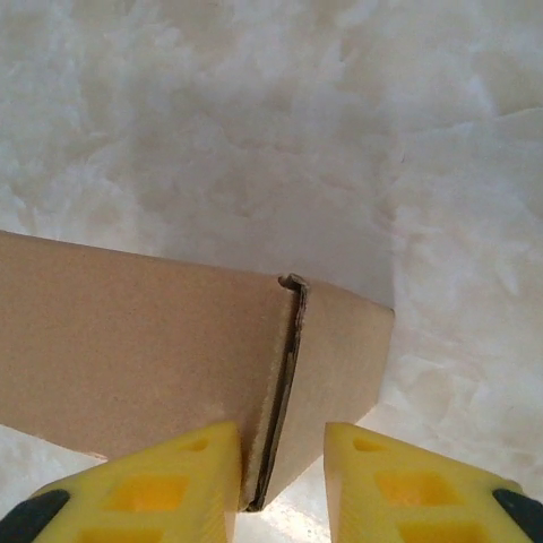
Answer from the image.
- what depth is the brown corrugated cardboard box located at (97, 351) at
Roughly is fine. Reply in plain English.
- Seen from the camera, the brown corrugated cardboard box lies at a depth of 0.11 m.
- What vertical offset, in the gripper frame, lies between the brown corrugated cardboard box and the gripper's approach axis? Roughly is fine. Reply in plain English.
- For the arm to point straight at the brown corrugated cardboard box, its up/down shift in the gripper's own frame is 0.01 m up.
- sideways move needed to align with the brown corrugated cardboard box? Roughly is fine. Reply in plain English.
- The left/right displacement of the brown corrugated cardboard box relative to the tool tip is 0.05 m left.
